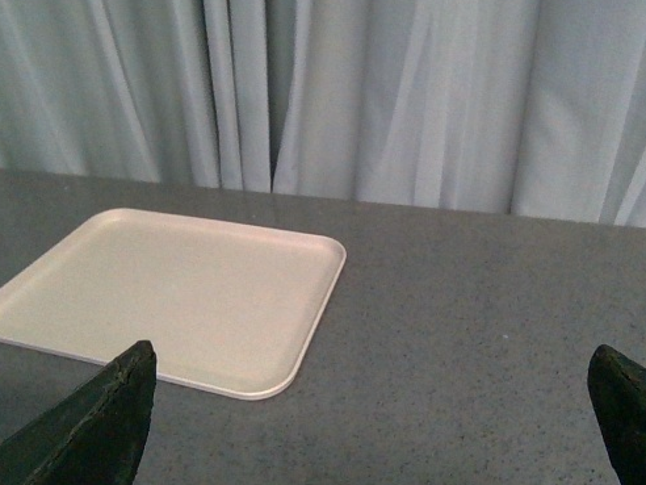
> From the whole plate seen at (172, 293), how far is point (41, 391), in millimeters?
143 millimeters
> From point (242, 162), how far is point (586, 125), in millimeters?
395 millimeters
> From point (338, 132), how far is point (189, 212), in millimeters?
207 millimeters
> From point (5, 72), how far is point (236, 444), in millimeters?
604 millimeters
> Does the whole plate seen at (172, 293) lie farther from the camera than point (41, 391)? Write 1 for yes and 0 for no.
1
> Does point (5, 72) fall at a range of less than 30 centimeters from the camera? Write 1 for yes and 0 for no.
0
